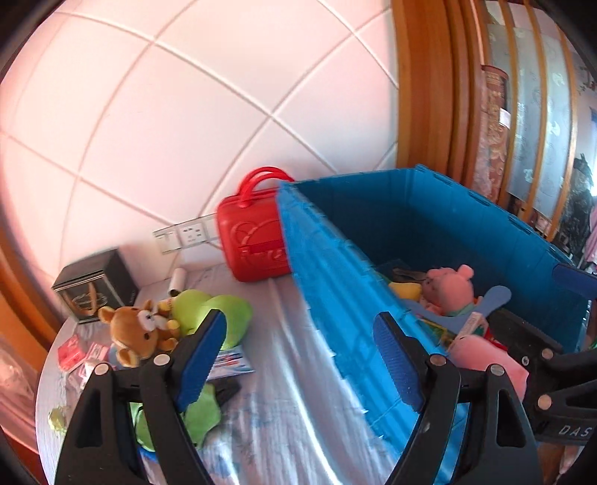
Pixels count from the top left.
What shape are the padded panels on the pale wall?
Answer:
Diamond-shaped
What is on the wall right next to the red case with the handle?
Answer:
A white power outlet is on the wall just to the left of the red case.
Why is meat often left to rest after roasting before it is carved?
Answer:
So it keeps more of its juices
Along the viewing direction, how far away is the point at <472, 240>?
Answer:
40.4 cm
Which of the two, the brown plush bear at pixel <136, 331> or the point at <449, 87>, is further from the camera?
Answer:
the point at <449, 87>
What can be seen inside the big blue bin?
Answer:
The bin holds pink toys, a blue-grey paddle-shaped item and a yellow item, among other things.
